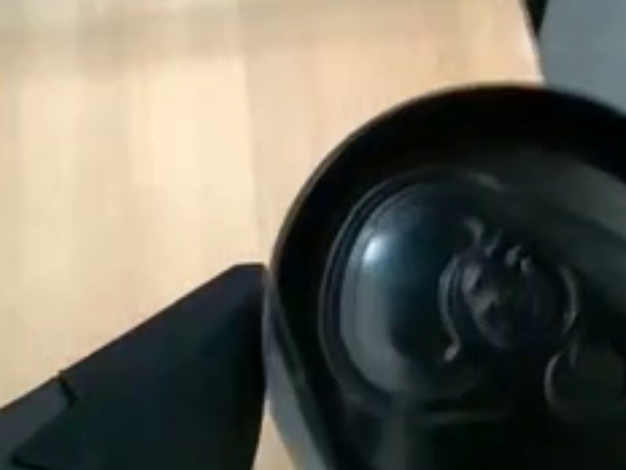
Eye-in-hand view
Can you tell how far point (x=344, y=222) is from the camera? Report lengths in metres.
Answer: 0.099 metres.
Can you tell how far point (x=368, y=263) is from the camera? Report lengths in metres.
Answer: 0.097 metres.
Can you tell how far point (x=9, y=390) is from the camera? Report lengths in metres.
Answer: 0.259 metres.
Can you tell how far point (x=616, y=309) is from the camera? Report lengths in metres.
Answer: 0.091 metres.
Can you tell how far point (x=567, y=468) is from the camera? Report lengths in metres.
Answer: 0.088 metres.
